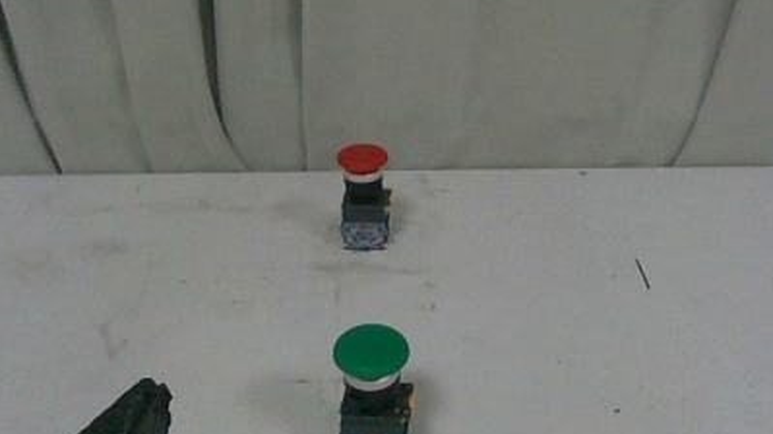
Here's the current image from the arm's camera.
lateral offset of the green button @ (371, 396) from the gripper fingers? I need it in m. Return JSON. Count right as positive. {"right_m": -0.017}
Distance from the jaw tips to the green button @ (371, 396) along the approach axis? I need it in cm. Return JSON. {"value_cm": 21.1}
